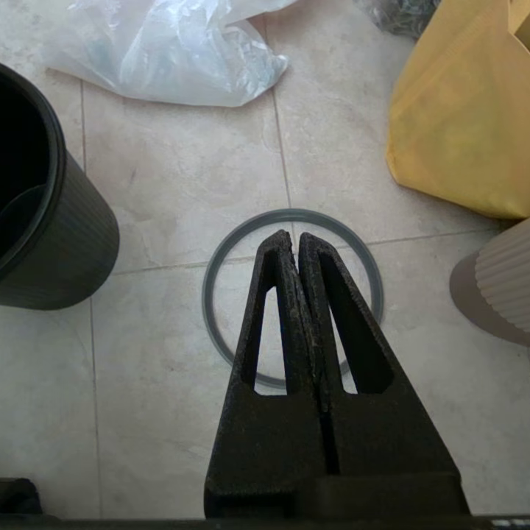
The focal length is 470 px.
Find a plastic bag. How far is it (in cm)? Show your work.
Pixel: (164, 50)
Opposite edges: (45, 53), (273, 53)
Size in the image = 273 - 45 = 228 px
Real size ~ 34.4 cm
Depth = focal length * real size / size in the image = 470 * 34.4 / 228 = 70.9 cm
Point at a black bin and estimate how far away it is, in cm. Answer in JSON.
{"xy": [17, 203], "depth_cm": 70.6}
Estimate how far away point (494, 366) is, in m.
0.652
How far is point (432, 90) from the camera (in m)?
0.585
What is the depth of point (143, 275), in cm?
68.8
